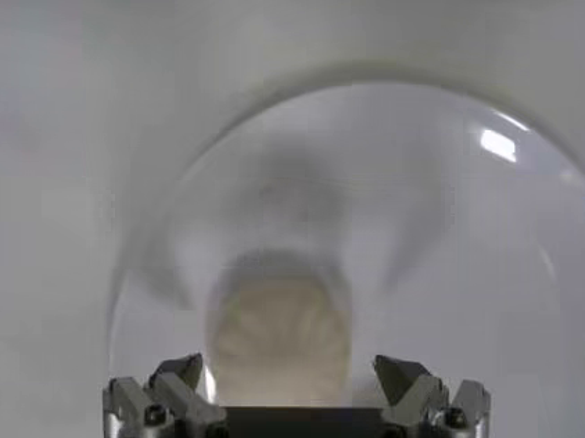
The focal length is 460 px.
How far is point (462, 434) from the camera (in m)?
0.15
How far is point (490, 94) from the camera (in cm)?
28.6
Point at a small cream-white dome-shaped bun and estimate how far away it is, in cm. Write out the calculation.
Pixel: (280, 331)
Opposite edges: (212, 340), (350, 340)
Size in pixels = 350 − 212 = 138 px
Real size ≈ 8.3 cm
Distance = focal length × real size / size in pixels = 460 × 8.3 / 138 = 27.7 cm
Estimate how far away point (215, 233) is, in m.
0.26
